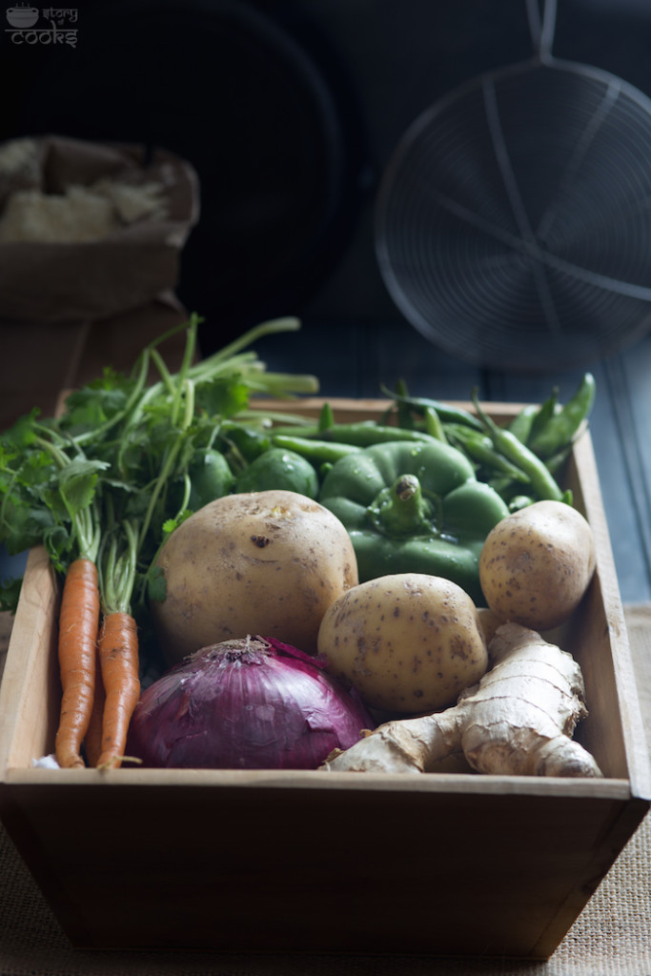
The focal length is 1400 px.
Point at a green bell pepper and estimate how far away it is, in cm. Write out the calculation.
Position in the image: (414, 511)
Edges: (326, 476), (482, 539)
Size in the image = √((482 - 326)² + (539 - 476)²) = 168 px
True size ≈ 7.5 cm
Distance from the camera = focal length × true size / size in the image = 1400 × 7.5 / 168 = 62.5 cm
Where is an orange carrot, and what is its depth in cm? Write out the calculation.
Position in the image: (76, 658)
Edges: (71, 767), (82, 559)
Size in the image = √((82 - 71)² + (767 - 559)²) = 208 px
True size ≈ 8.2 cm
Distance from the camera = focal length × true size / size in the image = 1400 × 8.2 / 208 = 55.2 cm
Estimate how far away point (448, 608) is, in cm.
53.8
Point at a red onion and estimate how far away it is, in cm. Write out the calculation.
Position in the image: (245, 710)
Edges: (132, 719), (362, 704)
Size in the image = √((362 - 132)² + (719 - 704)²) = 230 px
True size ≈ 8.5 cm
Distance from the camera = focal length × true size / size in the image = 1400 × 8.5 / 230 = 51.7 cm
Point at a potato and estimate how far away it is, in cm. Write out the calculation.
Position in the image: (251, 572)
Edges: (152, 611), (349, 537)
Size in the image = √((349 - 152)² + (611 - 537)²) = 210 px
True size ≈ 8.5 cm
Distance from the camera = focal length × true size / size in the image = 1400 × 8.5 / 210 = 56.7 cm
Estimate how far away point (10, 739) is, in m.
0.497
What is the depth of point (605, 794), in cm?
47.4
